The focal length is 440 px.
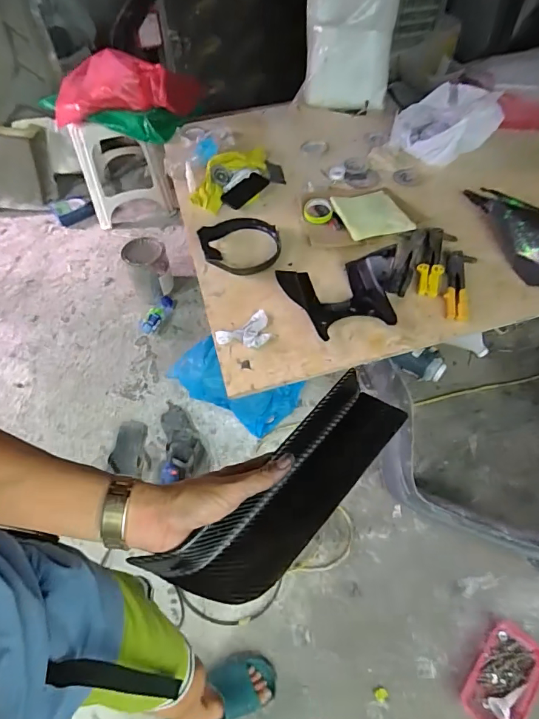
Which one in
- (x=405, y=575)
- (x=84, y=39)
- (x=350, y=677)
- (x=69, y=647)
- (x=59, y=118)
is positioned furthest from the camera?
(x=84, y=39)

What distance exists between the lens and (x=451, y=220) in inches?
52.06

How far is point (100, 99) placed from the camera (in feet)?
5.124

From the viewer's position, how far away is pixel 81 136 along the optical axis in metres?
1.652

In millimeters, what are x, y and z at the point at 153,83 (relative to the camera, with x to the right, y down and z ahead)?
(-426, -1011, 1597)

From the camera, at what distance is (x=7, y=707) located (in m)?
0.333

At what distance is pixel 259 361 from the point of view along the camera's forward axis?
3.620 ft

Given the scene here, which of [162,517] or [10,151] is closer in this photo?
[162,517]

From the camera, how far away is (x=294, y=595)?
3.759 ft

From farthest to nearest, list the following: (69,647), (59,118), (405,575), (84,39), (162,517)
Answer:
(84,39), (59,118), (405,575), (69,647), (162,517)

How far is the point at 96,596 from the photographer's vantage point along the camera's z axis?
1.582 feet

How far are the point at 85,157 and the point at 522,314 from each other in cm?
166.8

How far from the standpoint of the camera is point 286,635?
1095 millimetres

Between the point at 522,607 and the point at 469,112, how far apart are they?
144.7 centimetres

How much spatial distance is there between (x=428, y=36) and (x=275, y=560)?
200.3 centimetres

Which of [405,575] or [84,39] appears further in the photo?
[84,39]

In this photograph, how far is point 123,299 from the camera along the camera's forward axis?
1698 mm

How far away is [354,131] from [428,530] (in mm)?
1346

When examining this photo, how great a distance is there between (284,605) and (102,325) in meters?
1.129

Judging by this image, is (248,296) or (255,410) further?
(255,410)

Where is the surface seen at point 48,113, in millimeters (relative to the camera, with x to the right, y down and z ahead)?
(-913, -1018, 1804)

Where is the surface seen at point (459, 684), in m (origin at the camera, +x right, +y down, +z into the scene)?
(0.448, 0.767, 1.029)

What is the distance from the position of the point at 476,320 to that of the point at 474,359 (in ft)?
1.479
